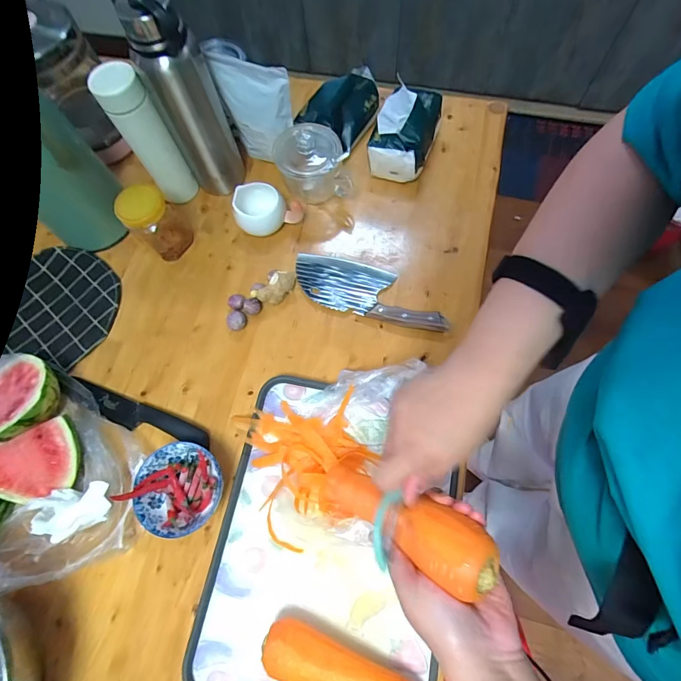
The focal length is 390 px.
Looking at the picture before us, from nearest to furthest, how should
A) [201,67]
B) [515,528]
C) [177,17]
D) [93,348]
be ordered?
[177,17]
[201,67]
[93,348]
[515,528]

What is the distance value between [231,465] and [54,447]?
0.742 ft

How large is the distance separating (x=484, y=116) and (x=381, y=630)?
805 mm

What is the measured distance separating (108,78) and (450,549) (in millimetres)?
669

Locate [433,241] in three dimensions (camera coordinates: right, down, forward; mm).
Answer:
(152, -162, 636)

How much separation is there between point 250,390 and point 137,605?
30.0cm

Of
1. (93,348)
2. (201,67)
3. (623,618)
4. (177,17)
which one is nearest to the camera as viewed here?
(623,618)

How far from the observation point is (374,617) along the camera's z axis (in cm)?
45.8

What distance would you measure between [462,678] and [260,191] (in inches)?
25.16

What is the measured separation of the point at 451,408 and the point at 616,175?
215mm

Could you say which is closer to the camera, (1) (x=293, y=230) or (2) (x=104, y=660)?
(2) (x=104, y=660)

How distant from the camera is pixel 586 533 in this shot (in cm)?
34.7

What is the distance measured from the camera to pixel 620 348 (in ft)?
0.977

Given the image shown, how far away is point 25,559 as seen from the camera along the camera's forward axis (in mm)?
492

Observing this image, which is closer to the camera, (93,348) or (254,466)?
(254,466)

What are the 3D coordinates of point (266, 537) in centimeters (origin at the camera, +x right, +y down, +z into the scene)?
(-9.3, 24.7, 48.7)

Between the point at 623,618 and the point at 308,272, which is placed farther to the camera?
the point at 308,272

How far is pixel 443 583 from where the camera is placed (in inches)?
11.43

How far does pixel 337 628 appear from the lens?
0.457m

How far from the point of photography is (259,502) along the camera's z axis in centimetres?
50.7

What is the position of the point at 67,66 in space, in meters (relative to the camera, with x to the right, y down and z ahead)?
(-0.419, -0.422, 0.597)

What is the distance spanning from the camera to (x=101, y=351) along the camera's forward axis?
60.2 cm

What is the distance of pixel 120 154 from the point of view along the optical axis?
28.69 inches
